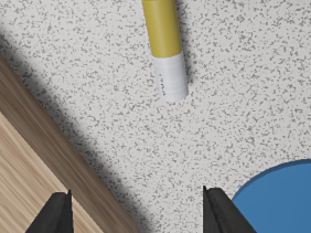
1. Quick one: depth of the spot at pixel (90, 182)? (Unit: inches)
10
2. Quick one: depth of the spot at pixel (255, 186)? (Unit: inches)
10
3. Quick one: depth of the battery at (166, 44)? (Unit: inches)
8
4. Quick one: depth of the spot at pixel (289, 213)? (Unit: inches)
10
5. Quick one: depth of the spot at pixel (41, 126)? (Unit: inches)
9
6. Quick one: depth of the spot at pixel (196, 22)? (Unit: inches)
8
